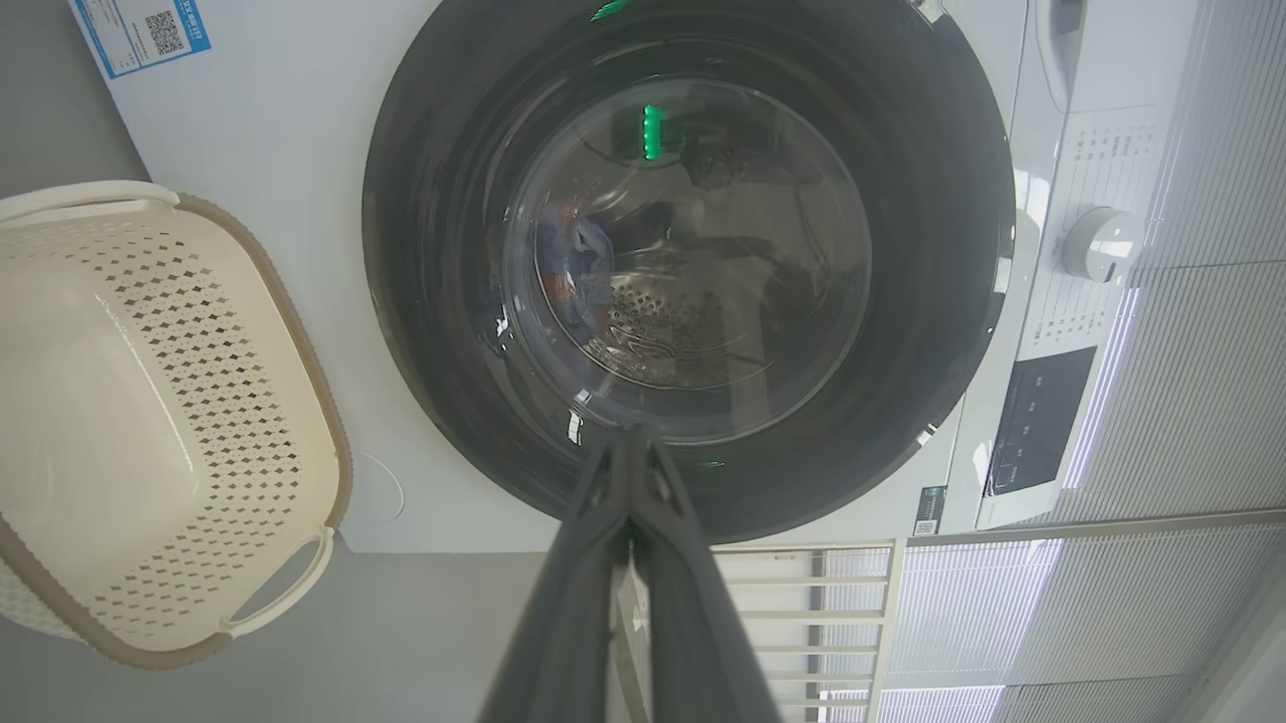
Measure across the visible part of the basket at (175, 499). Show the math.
Actual span ≈ 30.5 cm
Edges: (175, 194), (175, 666)
Span in pixels = 666 - 194 = 472 px
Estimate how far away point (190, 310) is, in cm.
38.9
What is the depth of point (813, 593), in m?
1.346
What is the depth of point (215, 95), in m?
0.363
